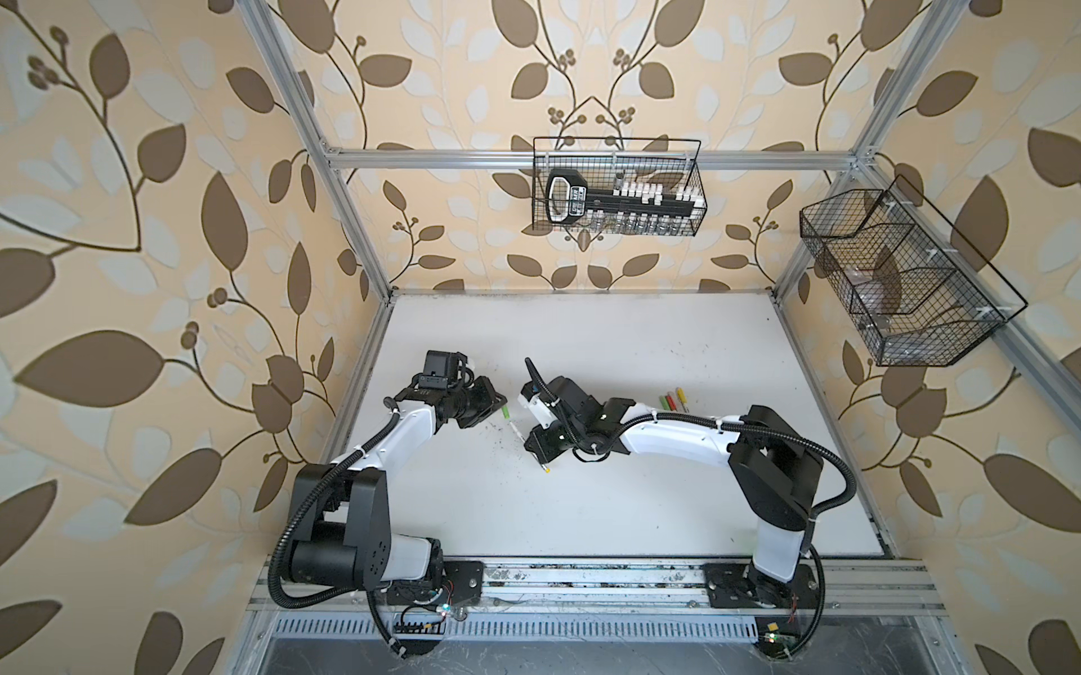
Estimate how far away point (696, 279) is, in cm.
124.4
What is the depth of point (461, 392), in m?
0.776
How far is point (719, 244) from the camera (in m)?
1.140
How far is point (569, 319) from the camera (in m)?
1.258
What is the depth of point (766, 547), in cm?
59.5
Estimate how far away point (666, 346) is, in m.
1.115
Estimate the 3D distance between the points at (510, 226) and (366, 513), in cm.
83.0
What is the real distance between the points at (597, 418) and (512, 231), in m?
0.642
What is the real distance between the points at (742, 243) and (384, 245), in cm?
99.5
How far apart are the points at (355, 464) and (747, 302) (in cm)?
110.3
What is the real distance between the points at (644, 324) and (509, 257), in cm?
44.1
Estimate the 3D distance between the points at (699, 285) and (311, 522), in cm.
113.0
